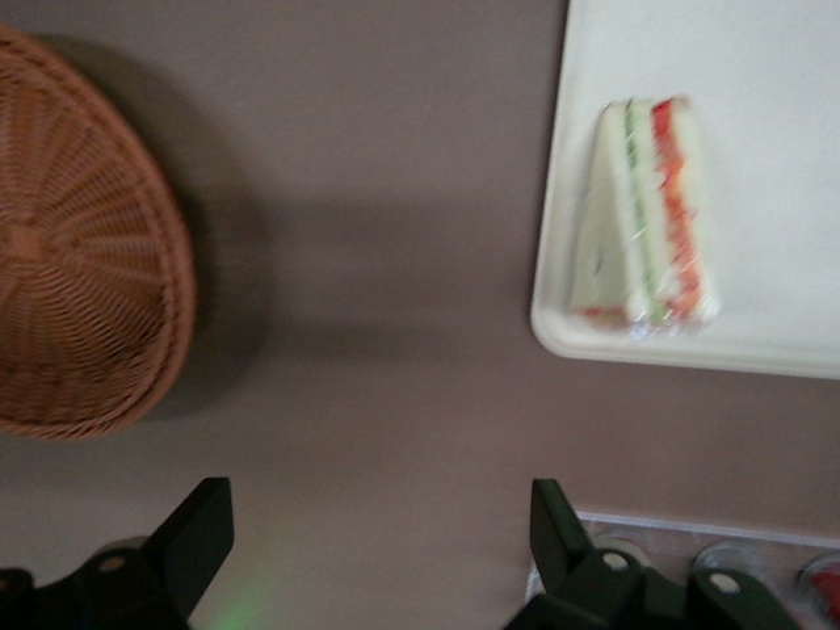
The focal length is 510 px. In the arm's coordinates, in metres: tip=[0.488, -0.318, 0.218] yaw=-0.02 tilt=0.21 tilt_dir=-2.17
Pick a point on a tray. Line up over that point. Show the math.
Tray: pixel (751, 62)
Going straight down, the gripper lands at: (441, 290)
Error right in the picture ≈ 0.183 m
Error up in the picture ≈ 0.146 m
Picture right, in the arm's axes = (cos(yaw), sin(yaw)) = (cos(-0.02), sin(-0.02)) = (1.000, -0.020)
Picture up, in the arm's axes = (-sin(yaw), cos(yaw)) = (0.020, 1.000)
Move = error right · picture right + error up · picture up = 0.183 · (1.000, -0.020) + 0.146 · (0.020, 1.000) = (0.186, 0.142) m
New position = tip + move = (0.488, -0.318) + (0.186, 0.142) = (0.674, -0.176) m
Length of the move = √(0.186² + 0.142²) = 0.234 m
Lined up to begin with (within 0.02 m)? 0.234 ≥ 0.02, so no
